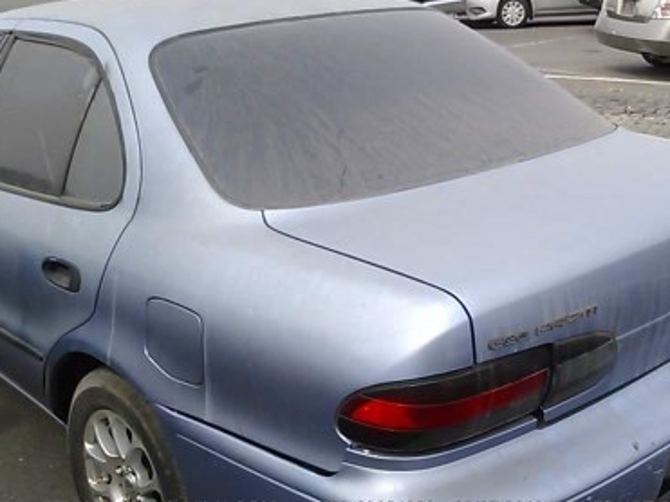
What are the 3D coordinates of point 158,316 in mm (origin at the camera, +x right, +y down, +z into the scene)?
(-450, 168, 2532)

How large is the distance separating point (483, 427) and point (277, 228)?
2.30ft

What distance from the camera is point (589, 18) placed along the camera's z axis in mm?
18651

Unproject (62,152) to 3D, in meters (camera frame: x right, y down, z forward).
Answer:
(-0.84, -0.30, 3.09)

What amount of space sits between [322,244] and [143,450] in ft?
2.69

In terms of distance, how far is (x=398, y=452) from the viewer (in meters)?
2.18

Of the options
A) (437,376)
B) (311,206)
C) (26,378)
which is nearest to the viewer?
(437,376)

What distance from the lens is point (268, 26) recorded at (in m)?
3.20

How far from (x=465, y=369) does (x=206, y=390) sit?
0.66 metres

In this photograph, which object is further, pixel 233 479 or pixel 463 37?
pixel 463 37

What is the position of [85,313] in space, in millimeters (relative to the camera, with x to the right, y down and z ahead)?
(-704, 176, 2805)

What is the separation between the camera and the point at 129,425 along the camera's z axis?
107 inches

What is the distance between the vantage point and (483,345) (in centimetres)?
214

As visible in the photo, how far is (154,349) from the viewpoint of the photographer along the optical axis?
8.38ft

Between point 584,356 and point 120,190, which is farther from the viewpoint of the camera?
point 120,190

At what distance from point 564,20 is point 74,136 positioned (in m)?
16.9

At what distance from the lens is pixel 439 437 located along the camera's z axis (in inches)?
85.7

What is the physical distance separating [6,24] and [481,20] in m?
15.4

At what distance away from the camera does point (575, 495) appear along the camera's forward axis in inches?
89.0

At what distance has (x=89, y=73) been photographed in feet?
10.1

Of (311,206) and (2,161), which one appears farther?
(2,161)

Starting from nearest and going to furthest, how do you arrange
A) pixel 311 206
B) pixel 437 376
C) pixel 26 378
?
pixel 437 376
pixel 311 206
pixel 26 378

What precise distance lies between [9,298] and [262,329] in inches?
50.0
